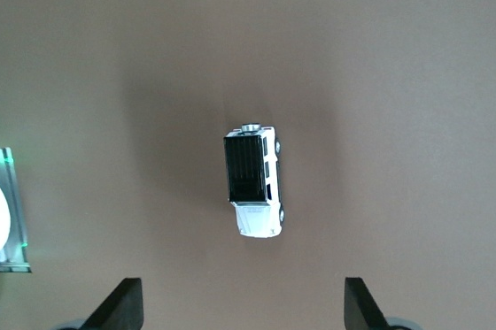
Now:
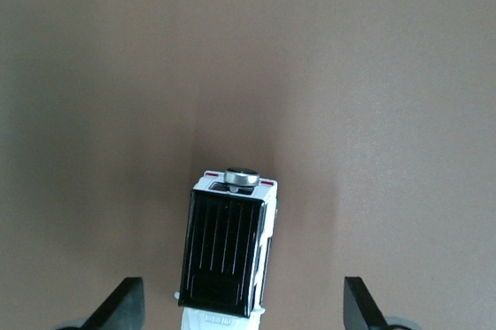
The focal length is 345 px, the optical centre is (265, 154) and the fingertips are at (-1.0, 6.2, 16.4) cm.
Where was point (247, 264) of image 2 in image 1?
[260, 172]
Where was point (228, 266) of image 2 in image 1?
[249, 175]
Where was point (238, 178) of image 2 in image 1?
[248, 127]
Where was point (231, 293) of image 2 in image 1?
[255, 189]
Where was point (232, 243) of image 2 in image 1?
[249, 162]
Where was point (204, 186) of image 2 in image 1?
[230, 135]
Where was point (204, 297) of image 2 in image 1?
[240, 193]
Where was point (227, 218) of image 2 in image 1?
[243, 148]
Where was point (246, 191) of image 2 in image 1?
[253, 133]
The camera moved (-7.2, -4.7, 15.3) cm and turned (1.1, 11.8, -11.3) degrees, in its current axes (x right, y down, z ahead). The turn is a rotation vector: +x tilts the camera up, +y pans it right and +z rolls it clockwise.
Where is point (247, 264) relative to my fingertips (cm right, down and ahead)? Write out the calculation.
Same point in image 1: (260, 172)
Lens distortion: small
Corrected for the turn = (260, 172) rotated by (-1.1, -11.8, 11.3) degrees = (184, 171)
Disparity in y = 171 − 264 = -93 px
Pixels from centre = 171 − 154 = 17 px
Depth = (focal length × move down − pixels from centre × move ahead) / disparity = (345 × (-4.7) − 17 × 15.3) / (-93) = (-1621.5 − 260.1) / (-93) = -1881.6 / (-93) = 20.2 cm
Right of the camera = (x − centre x) × depth / focal length = (247 − 265) × 20.2 / 345 = -1.1 cm
Down from the camera = (y − centre y) × depth / focal length = (264 − 154) × 20.2 / 345 = 6.4 cm
From the fingertips = (right, down, depth) − fingertips = (-1.1, 6.4, 20.2) − (-1.0, 6.2, 16.4) = (-0.1, 0.2, 3.8) cm
Between the fingers? no
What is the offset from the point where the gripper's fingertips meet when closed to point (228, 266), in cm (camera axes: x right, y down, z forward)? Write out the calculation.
Same point in image 1: (249, 175)
Lens distortion: small
Corrected for the turn = (249, 175) rotated by (-1.1, -11.8, 11.3) degrees = (172, 172)
Disparity in y = 172 − 266 = -94 px
Pixels from centre = 172 − 154 = 18 px
Depth = (focal length × move down − pixels from centre × move ahead) / disparity = (345 × (-4.7) − 18 × 15.3) / (-94) = (-1621.5 − 275.4) / (-94) = -1896.9 / (-94) = 20.2 cm
Right of the camera = (x − centre x) × depth / focal length = (228 − 265) × 20.2 / 345 = -2.2 cm
Down from the camera = (y − centre y) × depth / focal length = (266 − 154) × 20.2 / 345 = 6.6 cm
From the fingertips = (right, down, depth) − fingertips = (-2.2, 6.6, 20.2) − (-1.0, 6.2, 16.4) = (-1.2, 0.4, 3.8) cm
Between the fingers? no
